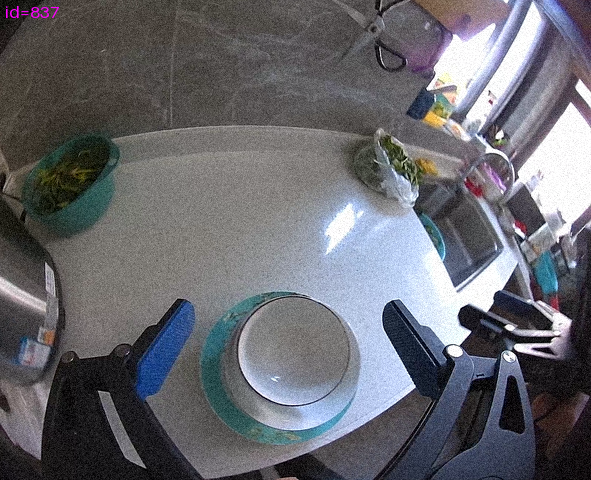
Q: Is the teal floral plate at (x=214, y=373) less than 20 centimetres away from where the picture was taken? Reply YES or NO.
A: NO.
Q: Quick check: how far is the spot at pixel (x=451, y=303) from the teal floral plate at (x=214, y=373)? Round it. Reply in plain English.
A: Just about 55 centimetres.
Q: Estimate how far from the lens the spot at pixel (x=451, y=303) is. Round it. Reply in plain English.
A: About 45 centimetres from the camera.
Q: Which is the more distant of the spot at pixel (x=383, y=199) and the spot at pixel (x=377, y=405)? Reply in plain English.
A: The spot at pixel (x=383, y=199) is further away.
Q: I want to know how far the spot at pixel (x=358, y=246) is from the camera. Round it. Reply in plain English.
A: It's 45 centimetres away.
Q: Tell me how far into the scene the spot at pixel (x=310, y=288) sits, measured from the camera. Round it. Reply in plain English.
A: Roughly 37 centimetres from the viewpoint.
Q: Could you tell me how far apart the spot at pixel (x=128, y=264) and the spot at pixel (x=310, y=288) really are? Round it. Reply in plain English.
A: I get 31 centimetres.
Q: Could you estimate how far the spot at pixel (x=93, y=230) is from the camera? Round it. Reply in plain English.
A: 30 centimetres or so.
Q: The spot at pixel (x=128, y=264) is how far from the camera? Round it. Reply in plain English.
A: It's 30 centimetres away.
